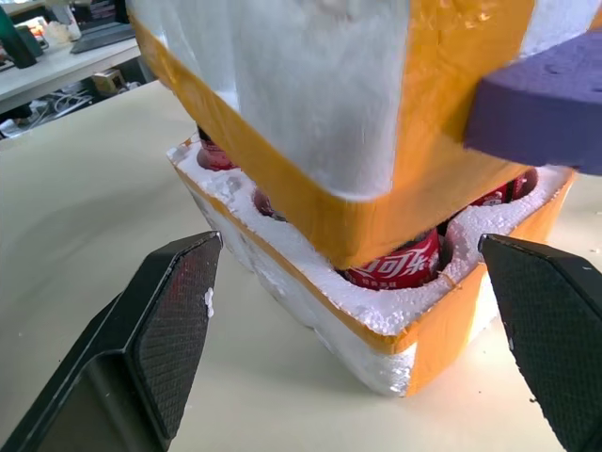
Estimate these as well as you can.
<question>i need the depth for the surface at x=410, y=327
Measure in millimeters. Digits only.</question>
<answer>131</answer>
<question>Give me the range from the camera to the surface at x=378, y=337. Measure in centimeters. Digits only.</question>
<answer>14</answer>
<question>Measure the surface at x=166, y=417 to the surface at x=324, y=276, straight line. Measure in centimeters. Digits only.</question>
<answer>10</answer>
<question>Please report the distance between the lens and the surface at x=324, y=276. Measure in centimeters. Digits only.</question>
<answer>16</answer>
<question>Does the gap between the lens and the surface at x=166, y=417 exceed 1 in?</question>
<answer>Yes.</answer>
